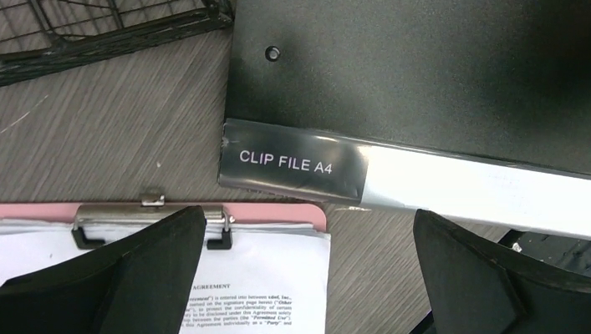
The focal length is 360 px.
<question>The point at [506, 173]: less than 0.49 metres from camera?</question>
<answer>Yes</answer>
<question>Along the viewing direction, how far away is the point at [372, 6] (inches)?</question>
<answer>Approx. 7.7 inches</answer>
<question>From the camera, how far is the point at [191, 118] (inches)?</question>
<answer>Approx. 8.5 inches</answer>
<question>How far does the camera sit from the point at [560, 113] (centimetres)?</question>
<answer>Approx. 20.7 centimetres</answer>
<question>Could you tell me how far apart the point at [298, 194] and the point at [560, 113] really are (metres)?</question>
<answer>Approx. 0.165 metres</answer>
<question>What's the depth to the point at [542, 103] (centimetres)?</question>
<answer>Approx. 20.6 centimetres</answer>
